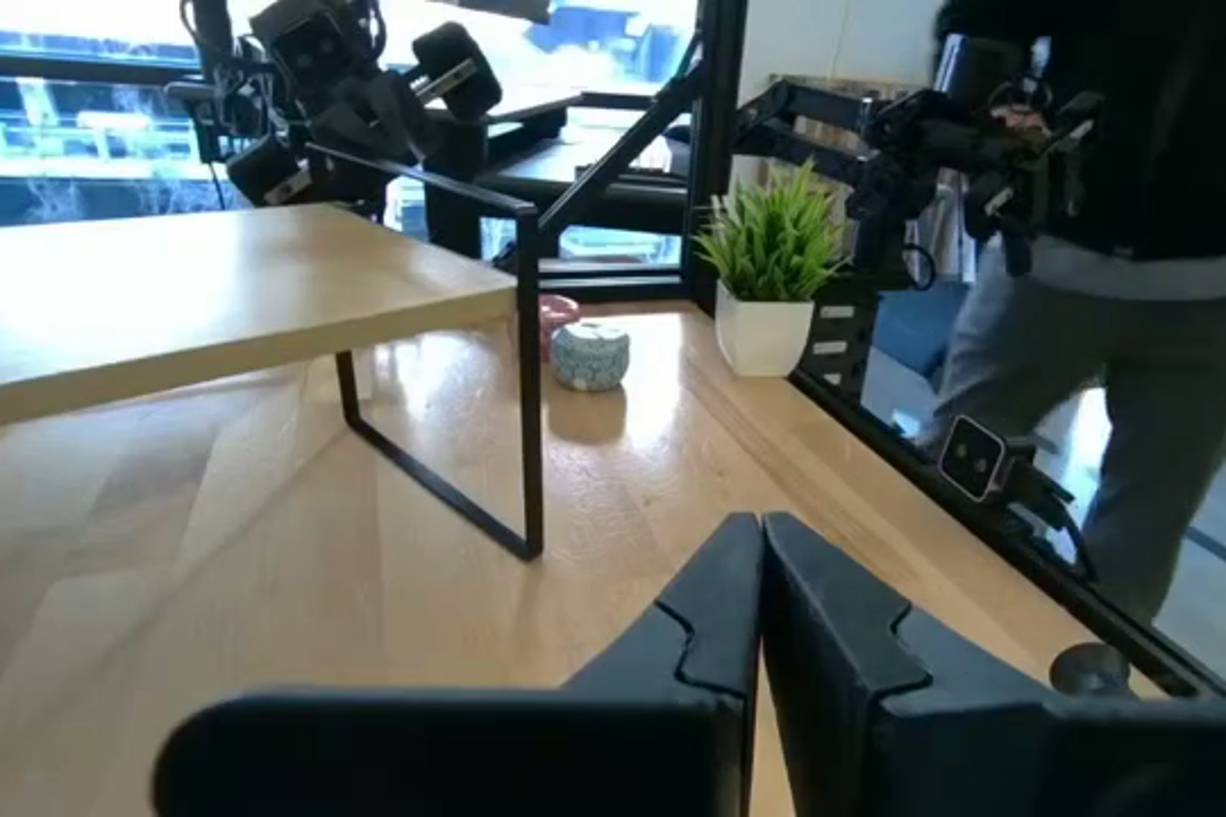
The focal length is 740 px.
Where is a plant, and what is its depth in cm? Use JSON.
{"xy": [773, 237], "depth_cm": 56.7}
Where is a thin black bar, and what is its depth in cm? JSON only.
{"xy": [1174, 670], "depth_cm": 34.4}
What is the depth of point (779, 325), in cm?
59.8
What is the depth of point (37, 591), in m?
0.327
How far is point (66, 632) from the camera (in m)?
0.309
